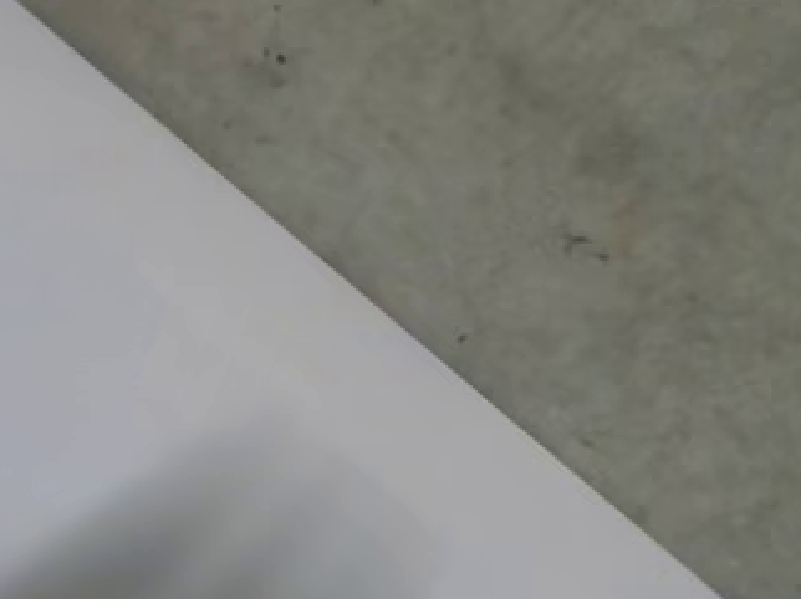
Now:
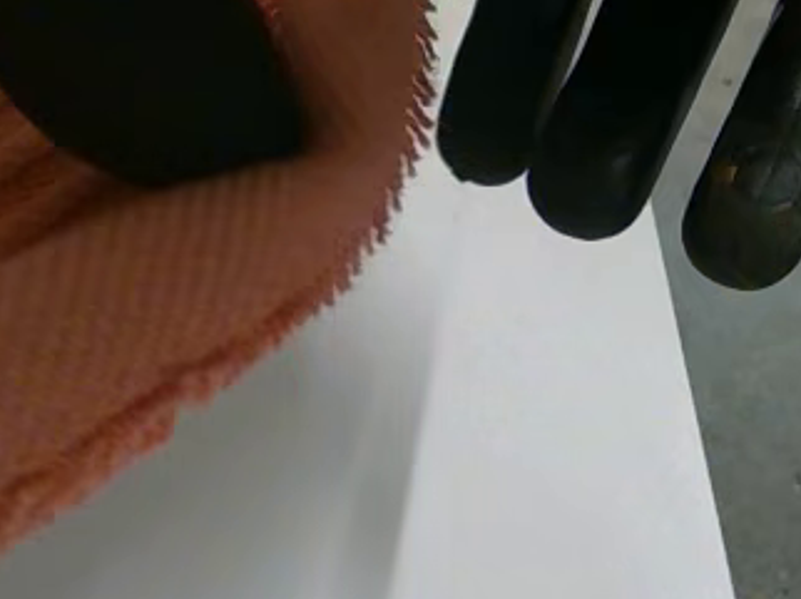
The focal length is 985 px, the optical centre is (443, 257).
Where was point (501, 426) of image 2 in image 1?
out of view
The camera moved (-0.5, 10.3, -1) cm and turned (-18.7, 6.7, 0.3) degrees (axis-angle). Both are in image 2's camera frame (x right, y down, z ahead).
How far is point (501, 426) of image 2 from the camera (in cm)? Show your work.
Same point in image 1: out of view, so can't triangulate
Estimated depth ~ 26.3 cm
